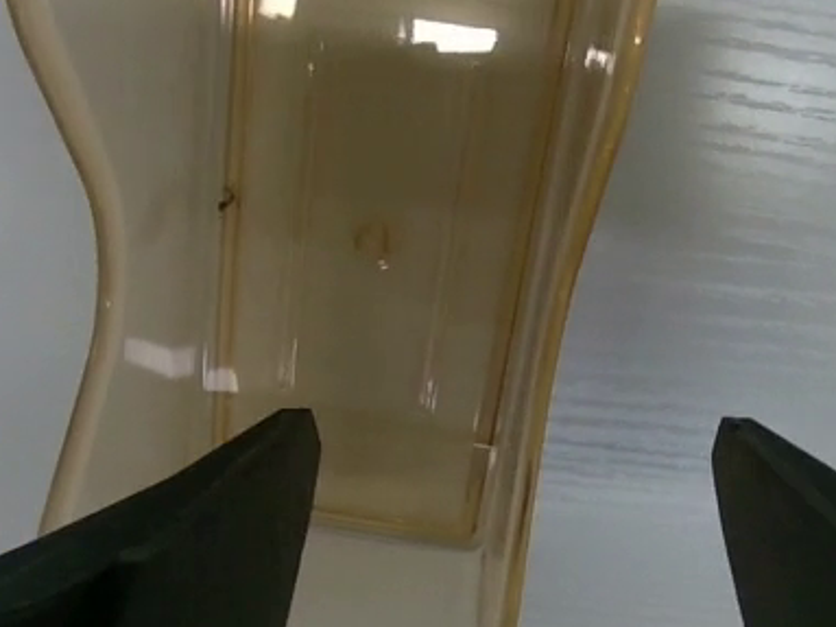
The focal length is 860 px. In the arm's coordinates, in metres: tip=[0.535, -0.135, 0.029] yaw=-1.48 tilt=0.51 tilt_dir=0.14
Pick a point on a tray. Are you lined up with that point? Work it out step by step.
Tray: pixel (623, 40)
Spot straight below the gripper: (514, 347)
Error right in the image ≈ 0.020 m
Error up in the image ≈ 0.064 m
Image right, in the arm's axes = (cos(yaw), sin(yaw)) = (cos(-1.48), sin(-1.48)) = (0.091, -0.996)
Image up, in the arm's axes = (-sin(yaw), cos(yaw)) = (0.996, 0.091)
Move = error right × image right + error up × image up = 0.020 × (0.091, -0.996) + 0.064 × (0.996, 0.091) = (0.066, -0.014) m
New position = tip + move = (0.535, -0.135) + (0.066, -0.014) = (0.601, -0.149) m
Length of the move = √(0.066² + (-0.014)²) = 0.067 m
Lined up (within 0.02 m)? 0.067 ≥ 0.02, so no
